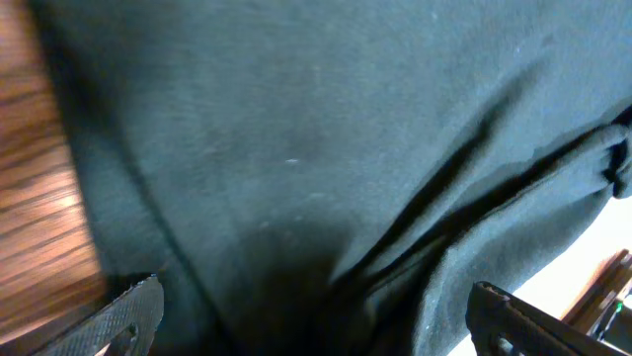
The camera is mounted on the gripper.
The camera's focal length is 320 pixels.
How far off are the gripper fingertips from the garment at pixel [350, 156], in cm?
Answer:
approximately 5.6 cm
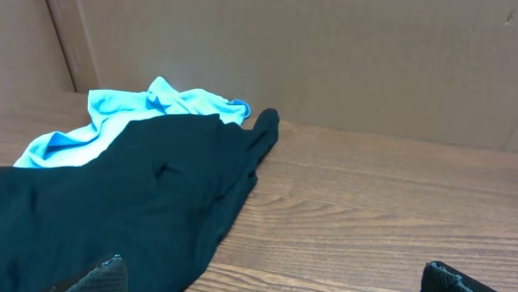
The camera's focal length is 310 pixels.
How far off are the gripper fingertips from the black garment at pixel [144, 205], in cm?
Answer:
approximately 25.6 cm
